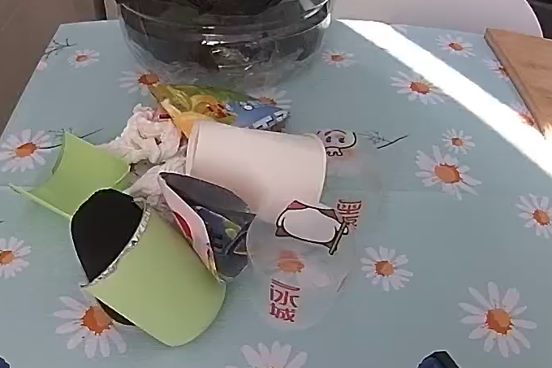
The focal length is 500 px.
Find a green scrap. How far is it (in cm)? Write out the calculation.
Position in the image: (74, 179)
Edge pixels: (43, 205), (102, 149)
Apparent size = √((102 − 43)² + (205 − 149)²) = 81 px
True size ≈ 7.1 cm
Depth = focal length × true size / apparent size = 500 × 7.1 / 81 = 43.8 cm
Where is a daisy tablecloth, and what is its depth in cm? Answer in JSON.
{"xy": [455, 257], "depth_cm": 37.7}
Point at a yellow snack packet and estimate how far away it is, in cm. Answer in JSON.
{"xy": [204, 102], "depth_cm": 42.5}
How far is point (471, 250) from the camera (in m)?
0.380
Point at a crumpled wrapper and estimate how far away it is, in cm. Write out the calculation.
Position in the image: (208, 228)
Edge pixels: (178, 173), (247, 260)
Apparent size = √((247 − 178)² + (260 − 173)²) = 111 px
True size ≈ 7.3 cm
Depth = focal length × true size / apparent size = 500 × 7.3 / 111 = 32.9 cm
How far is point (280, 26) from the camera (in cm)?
44.5
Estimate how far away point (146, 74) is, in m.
0.547
